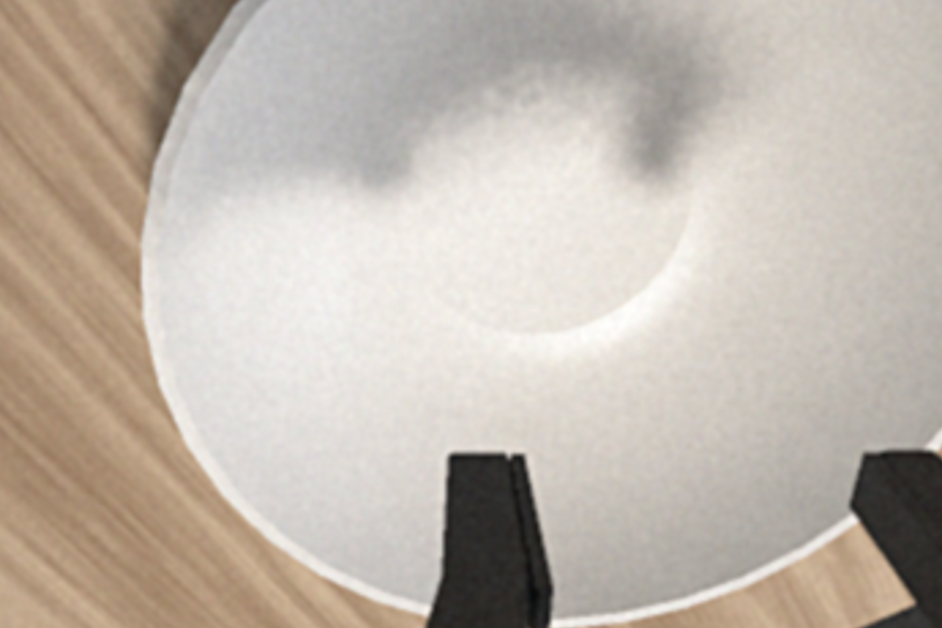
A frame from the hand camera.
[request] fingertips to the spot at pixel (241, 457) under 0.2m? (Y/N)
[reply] Y
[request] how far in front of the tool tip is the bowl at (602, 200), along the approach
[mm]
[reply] It's 92mm.
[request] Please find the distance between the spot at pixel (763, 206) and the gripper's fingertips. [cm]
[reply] The spot at pixel (763, 206) is 10.0cm away.
